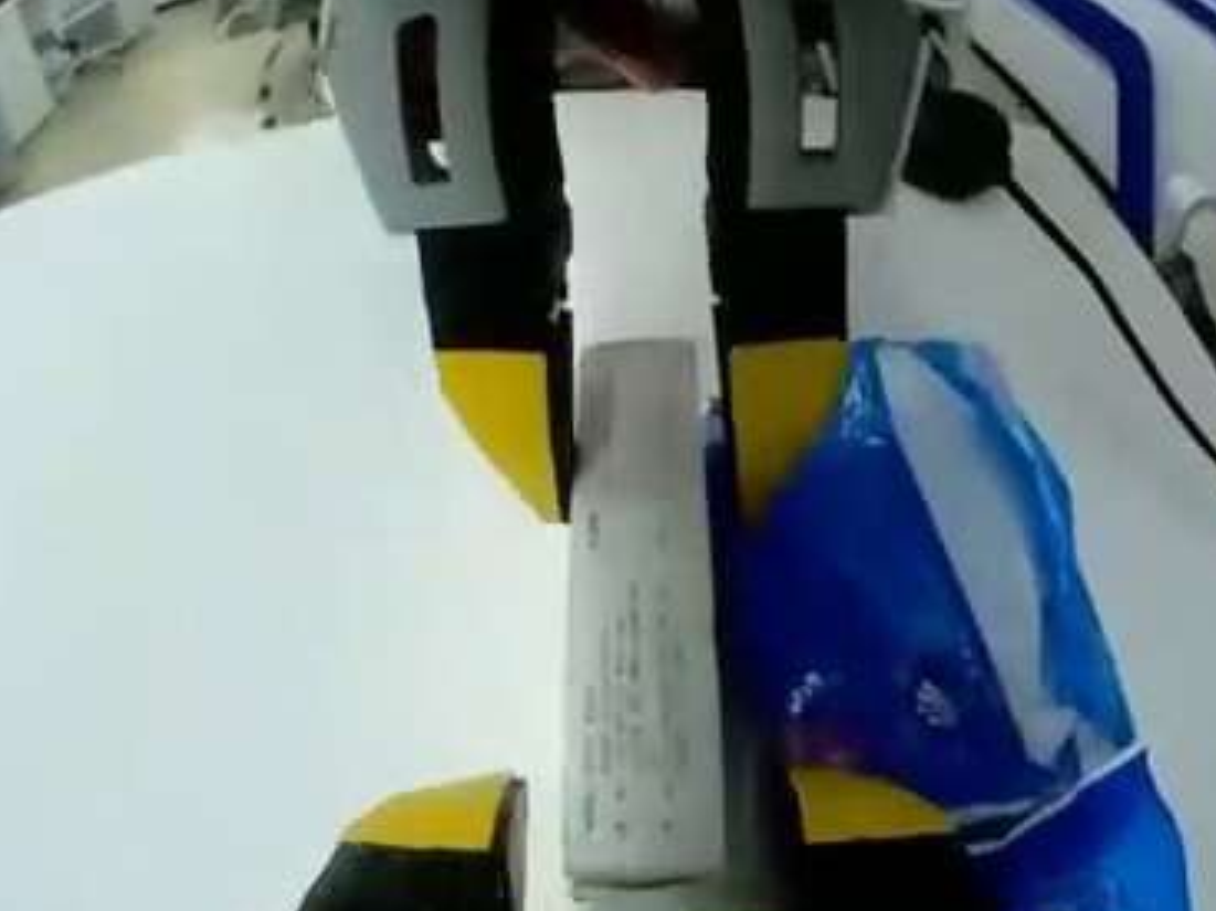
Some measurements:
The narrow white printed panel — how wide is it in reality? I need it in centimetres. -> around 2.6cm
how far between the blue plastic pack at [959, 641] and the narrow white printed panel at [644, 624]
I need it in centimetres. -> around 6.5cm
The white worktop and the narrow white printed panel: which of them is farther from the lens? -> the white worktop
How far into the scene is the blue plastic pack, counting from the camera? I need it in centimetres. -> around 13.1cm
